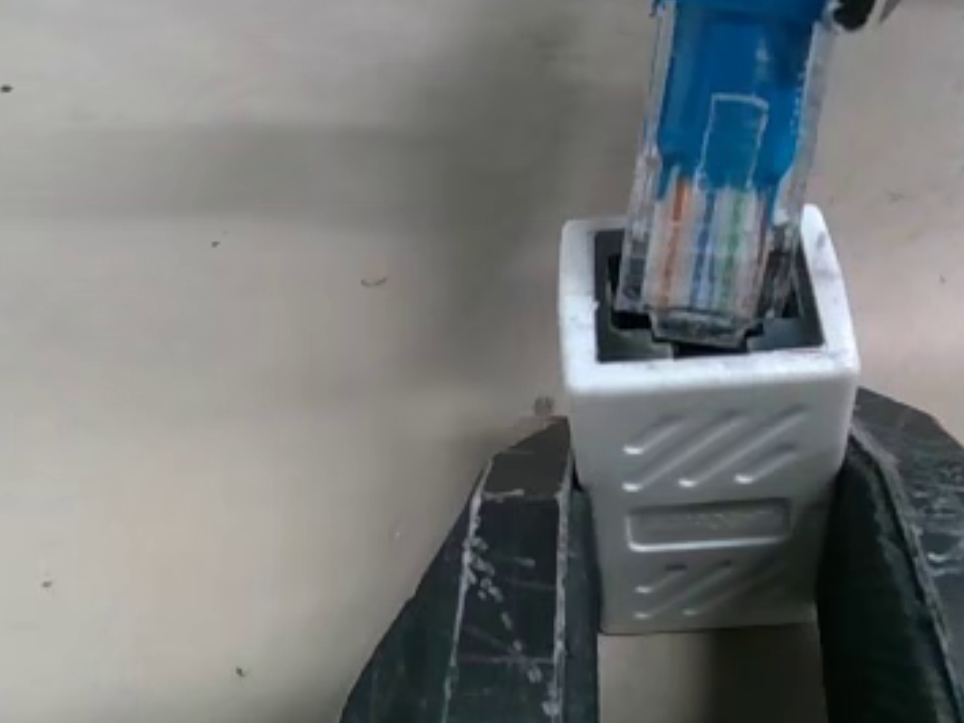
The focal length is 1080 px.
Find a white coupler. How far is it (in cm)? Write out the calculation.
Location: (710, 449)
Endpoints: (571, 428), (851, 413)
Size in the image = √((851 - 571)² + (428 - 413)²) = 280 px
True size ≈ 2.0 cm
Depth = focal length × true size / size in the image = 1080 × 2.0 / 280 = 7.7 cm
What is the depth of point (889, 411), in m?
0.086
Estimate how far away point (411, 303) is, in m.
0.117
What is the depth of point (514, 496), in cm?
7.9
